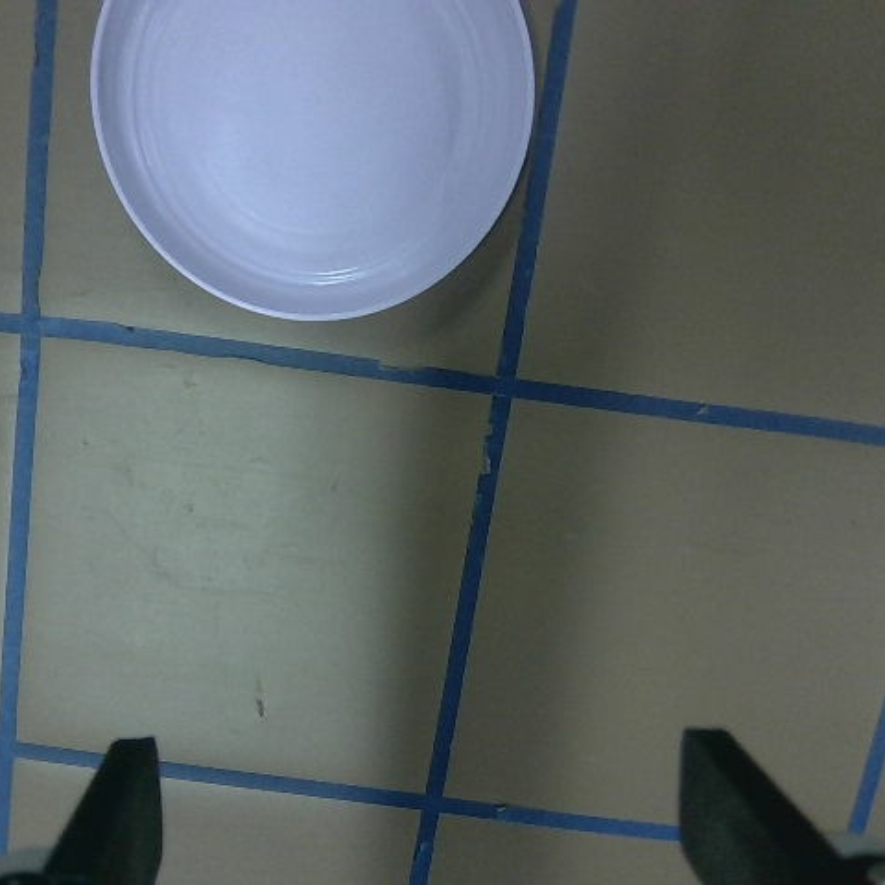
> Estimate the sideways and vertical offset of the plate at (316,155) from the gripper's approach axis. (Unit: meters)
Move 0.030 m left and 0.167 m up.
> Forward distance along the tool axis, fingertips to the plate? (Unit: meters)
Approximately 0.271 m.
